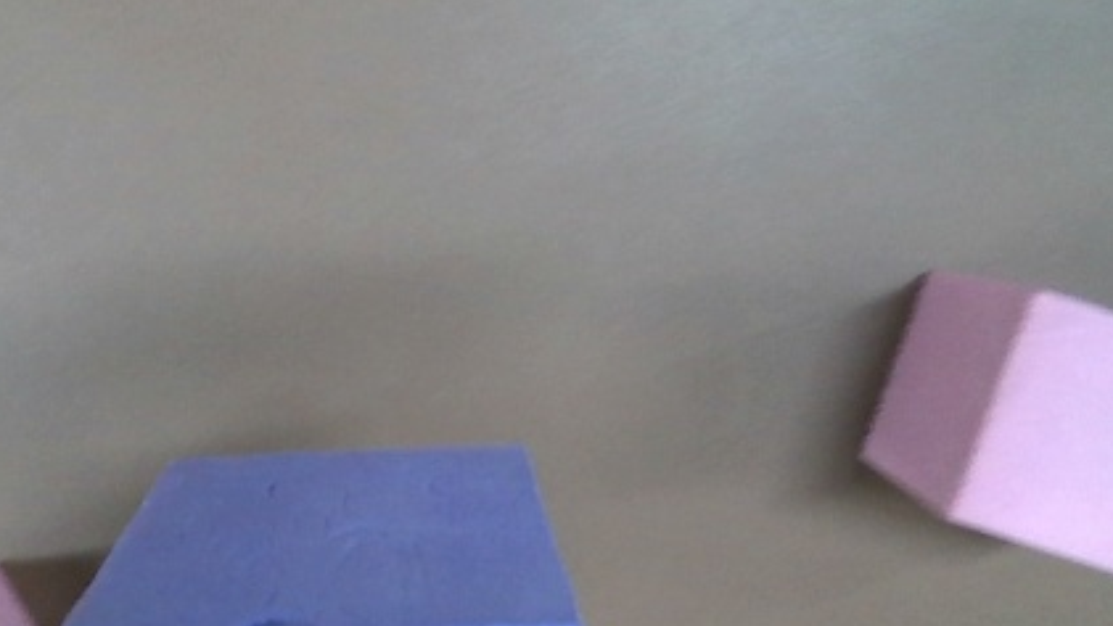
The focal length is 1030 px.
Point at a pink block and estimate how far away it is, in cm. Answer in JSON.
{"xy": [1056, 429], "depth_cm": 24.8}
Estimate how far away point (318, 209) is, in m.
0.307
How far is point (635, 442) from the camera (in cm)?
31.3
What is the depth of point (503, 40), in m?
0.299
